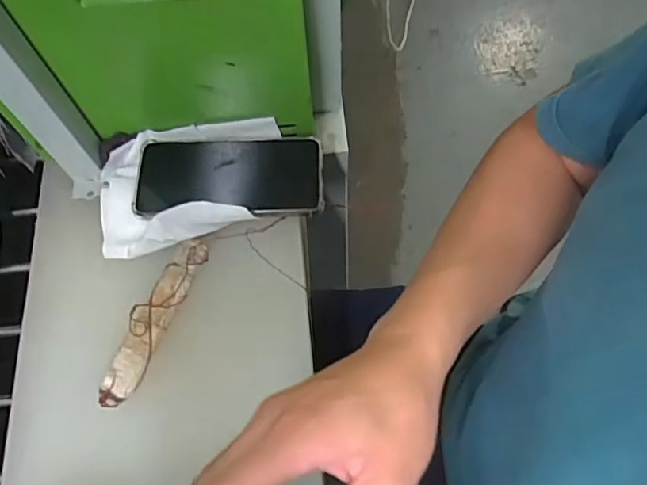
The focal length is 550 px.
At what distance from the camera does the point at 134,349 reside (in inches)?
16.94

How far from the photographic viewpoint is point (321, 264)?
82.8cm

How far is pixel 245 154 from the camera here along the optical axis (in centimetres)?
54.0

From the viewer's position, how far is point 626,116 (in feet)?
1.02

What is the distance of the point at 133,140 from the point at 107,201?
6.3cm

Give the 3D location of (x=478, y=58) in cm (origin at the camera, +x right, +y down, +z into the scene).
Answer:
(42.0, -50.0, 148.5)

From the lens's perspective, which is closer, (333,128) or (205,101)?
(205,101)

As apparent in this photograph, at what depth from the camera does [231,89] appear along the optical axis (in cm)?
45.8

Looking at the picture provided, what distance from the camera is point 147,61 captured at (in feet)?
1.37

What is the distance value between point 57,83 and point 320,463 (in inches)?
13.77

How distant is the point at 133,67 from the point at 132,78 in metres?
0.01

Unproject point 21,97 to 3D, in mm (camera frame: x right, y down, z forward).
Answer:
(-220, -106, 399)

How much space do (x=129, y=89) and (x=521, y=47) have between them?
4.383 ft

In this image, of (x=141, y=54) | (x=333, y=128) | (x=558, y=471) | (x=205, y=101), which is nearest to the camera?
(x=558, y=471)

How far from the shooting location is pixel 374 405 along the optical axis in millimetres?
270

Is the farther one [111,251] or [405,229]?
[405,229]

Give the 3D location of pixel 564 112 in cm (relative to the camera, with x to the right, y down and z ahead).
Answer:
(15.1, -8.2, 34.3)

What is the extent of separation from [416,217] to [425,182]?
0.342ft

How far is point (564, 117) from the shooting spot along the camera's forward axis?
0.34m

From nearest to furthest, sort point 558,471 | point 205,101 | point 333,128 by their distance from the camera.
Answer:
1. point 558,471
2. point 205,101
3. point 333,128

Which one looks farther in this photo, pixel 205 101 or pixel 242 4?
pixel 205 101

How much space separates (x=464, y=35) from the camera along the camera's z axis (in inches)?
59.93

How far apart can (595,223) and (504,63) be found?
1.31 meters
